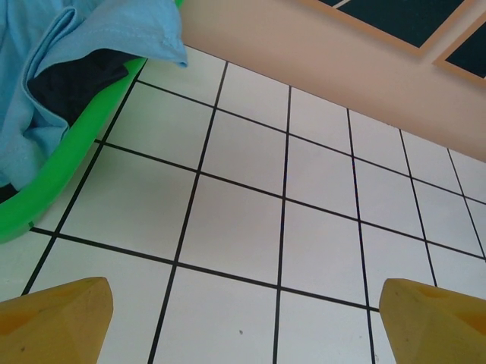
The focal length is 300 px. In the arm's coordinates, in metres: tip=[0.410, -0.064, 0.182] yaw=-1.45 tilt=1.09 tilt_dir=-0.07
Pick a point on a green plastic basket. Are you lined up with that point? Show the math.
Green plastic basket: at (54, 172)
Going straight down, the gripper lands at: (165, 346)
Error right in the image ~ -0.087 m
Error up in the image ~ 0.076 m
Image right, in the arm's axes = (cos(yaw), sin(yaw)) = (cos(-1.45), sin(-1.45)) = (0.121, -0.993)
Image up, in the arm's axes = (-sin(yaw), cos(yaw)) = (0.993, 0.121)
Move = error right * image right + error up * image up = -0.087 * (0.121, -0.993) + 0.076 * (0.993, 0.121) = (0.065, 0.096) m
New position = tip + move = (0.410, -0.064) + (0.065, 0.096) = (0.475, 0.032) m
Distance to move = sqrt(0.065**2 + 0.096**2) = 0.116 m
Lined up (within 0.02 m)? 0.116 >= 0.02, so no
